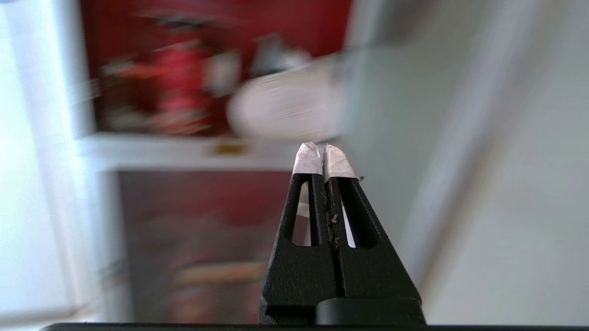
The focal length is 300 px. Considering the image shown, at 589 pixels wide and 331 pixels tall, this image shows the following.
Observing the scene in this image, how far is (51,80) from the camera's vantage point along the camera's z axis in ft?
2.547

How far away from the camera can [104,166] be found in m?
0.696

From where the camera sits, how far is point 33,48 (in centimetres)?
74.1

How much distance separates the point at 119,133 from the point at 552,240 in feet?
2.802

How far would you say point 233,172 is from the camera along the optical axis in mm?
791

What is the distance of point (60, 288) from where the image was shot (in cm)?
103.9

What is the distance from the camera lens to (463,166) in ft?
1.743

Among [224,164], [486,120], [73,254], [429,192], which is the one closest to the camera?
[486,120]

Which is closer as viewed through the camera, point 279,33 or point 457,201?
point 457,201

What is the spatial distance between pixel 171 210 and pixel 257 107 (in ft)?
1.170

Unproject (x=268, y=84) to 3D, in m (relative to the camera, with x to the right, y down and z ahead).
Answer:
(-0.065, -0.211, 0.761)

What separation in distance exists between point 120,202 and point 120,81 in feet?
0.969

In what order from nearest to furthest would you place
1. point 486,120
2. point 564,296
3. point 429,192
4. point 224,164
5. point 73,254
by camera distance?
1. point 564,296
2. point 486,120
3. point 429,192
4. point 224,164
5. point 73,254

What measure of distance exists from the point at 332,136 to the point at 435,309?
1.586 feet

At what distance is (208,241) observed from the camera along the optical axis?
0.867 m

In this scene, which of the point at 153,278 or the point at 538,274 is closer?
the point at 538,274

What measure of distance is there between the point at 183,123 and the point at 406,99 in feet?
1.754

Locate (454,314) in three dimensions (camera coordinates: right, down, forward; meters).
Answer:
(0.311, 0.287, 0.572)

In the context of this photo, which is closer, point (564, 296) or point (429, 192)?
point (564, 296)

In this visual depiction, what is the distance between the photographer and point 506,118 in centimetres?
46.6

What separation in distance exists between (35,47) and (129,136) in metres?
0.351

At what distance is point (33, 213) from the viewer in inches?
35.74

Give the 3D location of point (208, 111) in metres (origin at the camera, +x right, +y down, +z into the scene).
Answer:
(-0.221, -0.144, 0.766)
